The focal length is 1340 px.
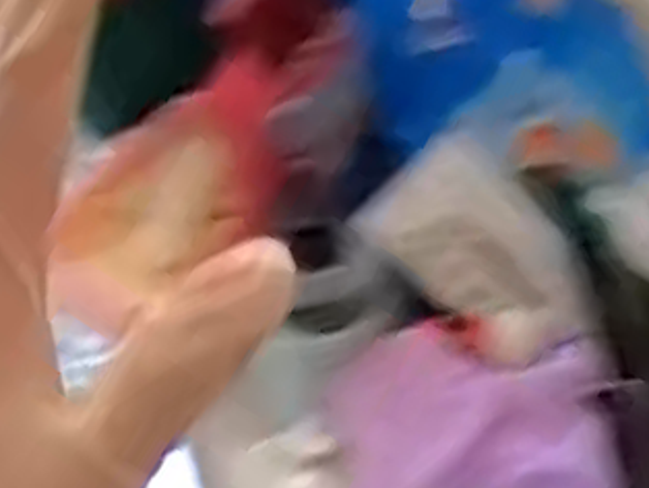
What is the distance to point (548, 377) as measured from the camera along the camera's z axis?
1.732ft

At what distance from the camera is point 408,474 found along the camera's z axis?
52.6 centimetres

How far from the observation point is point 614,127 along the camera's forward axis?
59.2 cm

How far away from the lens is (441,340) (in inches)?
21.44

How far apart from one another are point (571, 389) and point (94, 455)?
12.45 inches

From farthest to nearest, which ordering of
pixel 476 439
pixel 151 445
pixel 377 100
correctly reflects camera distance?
pixel 377 100 → pixel 476 439 → pixel 151 445

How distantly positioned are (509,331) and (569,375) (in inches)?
1.32

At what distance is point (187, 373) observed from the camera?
24.4 cm

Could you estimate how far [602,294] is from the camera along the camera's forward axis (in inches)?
22.01

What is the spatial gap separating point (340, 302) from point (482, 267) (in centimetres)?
6.6

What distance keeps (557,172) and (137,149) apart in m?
0.216

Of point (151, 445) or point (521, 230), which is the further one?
point (521, 230)

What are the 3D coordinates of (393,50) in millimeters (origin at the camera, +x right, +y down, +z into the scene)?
(30, -82, 574)

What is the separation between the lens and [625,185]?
0.562m

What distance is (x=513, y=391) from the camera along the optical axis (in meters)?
0.521

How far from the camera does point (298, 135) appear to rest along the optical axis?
1.862ft

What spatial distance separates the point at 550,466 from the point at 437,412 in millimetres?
51

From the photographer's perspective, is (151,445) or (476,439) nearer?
(151,445)

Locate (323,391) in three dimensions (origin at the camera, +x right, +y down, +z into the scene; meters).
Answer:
(0.000, 0.061, 0.551)

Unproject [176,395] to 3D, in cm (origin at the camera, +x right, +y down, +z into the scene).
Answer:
(-2.6, 2.7, 24.4)

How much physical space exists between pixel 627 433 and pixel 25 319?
0.330 metres

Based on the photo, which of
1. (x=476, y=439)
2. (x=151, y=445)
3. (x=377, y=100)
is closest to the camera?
(x=151, y=445)
